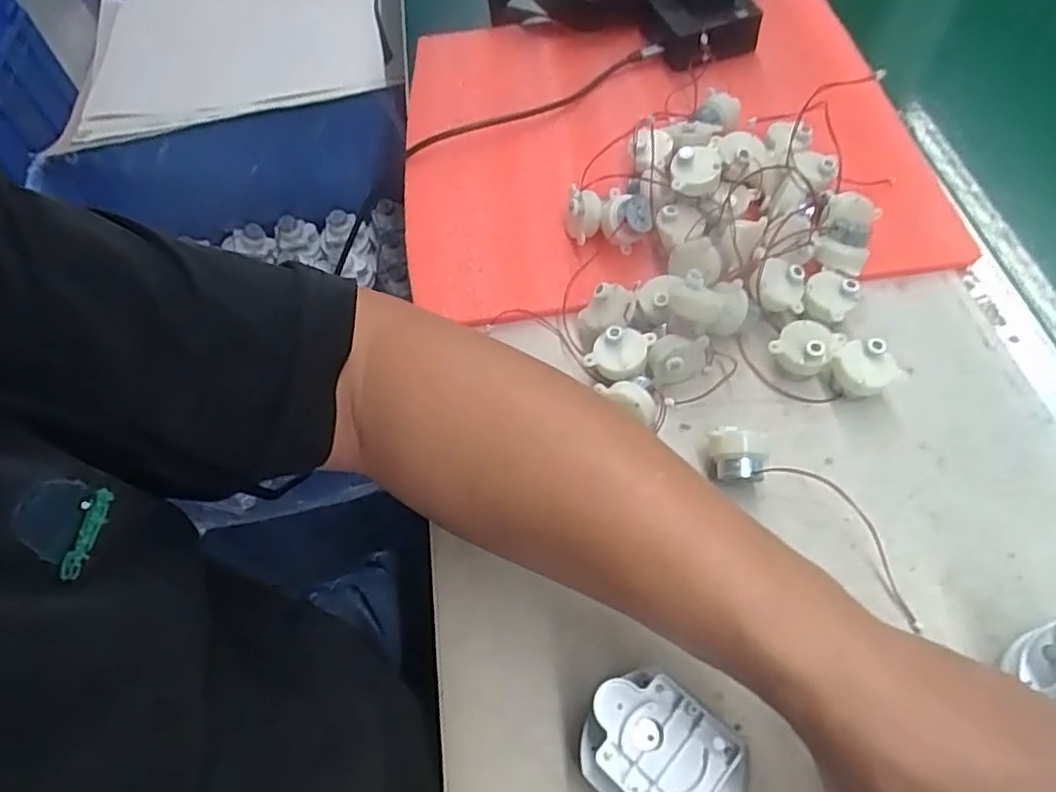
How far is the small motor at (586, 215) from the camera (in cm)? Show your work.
Edge pixels: (588, 189), (578, 245)
Real span: about 3.9 cm
Span in pixels = sqrt((588 - 578)^2 + (245 - 189)^2) = 57 px
Focal length: about 660 px
Distance = focal length * real span / span in pixels = 660 * 3.9 / 57 = 45.2 cm
